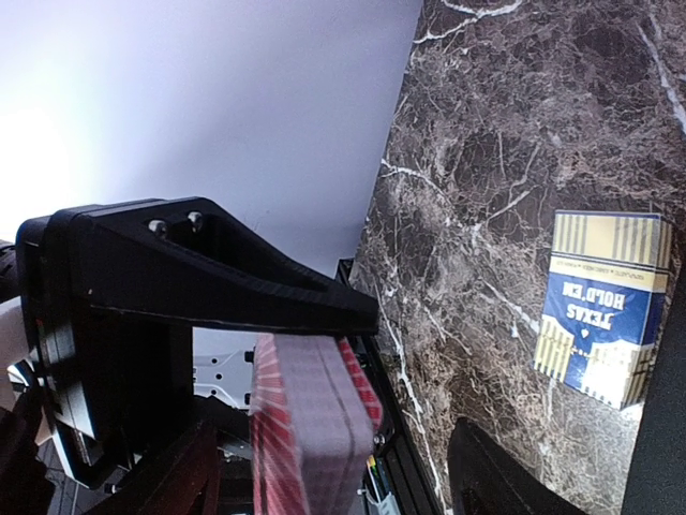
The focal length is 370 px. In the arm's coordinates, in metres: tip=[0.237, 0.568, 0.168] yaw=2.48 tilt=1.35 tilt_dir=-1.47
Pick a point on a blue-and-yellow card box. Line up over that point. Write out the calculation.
Blue-and-yellow card box: at (604, 305)
Going straight down, the gripper lands at: (334, 444)
Gap right in the picture ≈ 0.006 m
Gap up in the picture ≈ 0.043 m
Picture right, in the arm's axes = (cos(yaw), sin(yaw)) = (cos(2.48), sin(2.48)) = (-0.789, 0.614)
Picture up, in the arm's axes = (-sin(yaw), cos(yaw)) = (-0.614, -0.789)
Move = gap right * picture right + gap up * picture up = 0.006 * (-0.789, 0.614) + 0.043 * (-0.614, -0.789) = (-0.031, -0.030) m
Goal = tip + move = (0.237, 0.568) + (-0.031, -0.030) = (0.206, 0.538) m
Length of the move = sqrt((-0.031)^2 + (-0.030)^2) = 0.043 m
Lined up already (within 0.02 m)? 0.043 >= 0.02, so no
